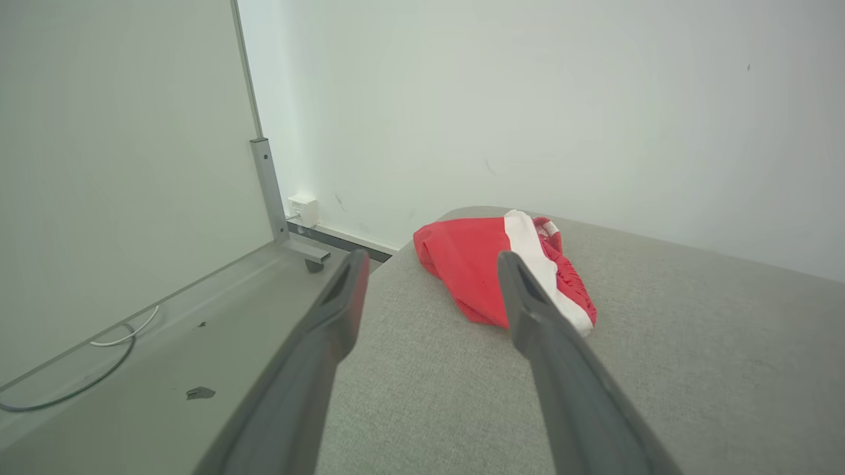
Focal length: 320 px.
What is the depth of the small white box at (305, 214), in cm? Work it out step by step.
Real size ≈ 10.4 cm
Endpoints: (301, 195), (308, 227)
Size in the image = √((308 - 301)² + (227 - 195)²) = 33 px
Depth = focal length × real size / size in the image = 320 × 10.4 / 33 = 100.8 cm
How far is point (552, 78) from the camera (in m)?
0.590
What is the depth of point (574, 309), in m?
0.258
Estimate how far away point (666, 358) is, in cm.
25.8
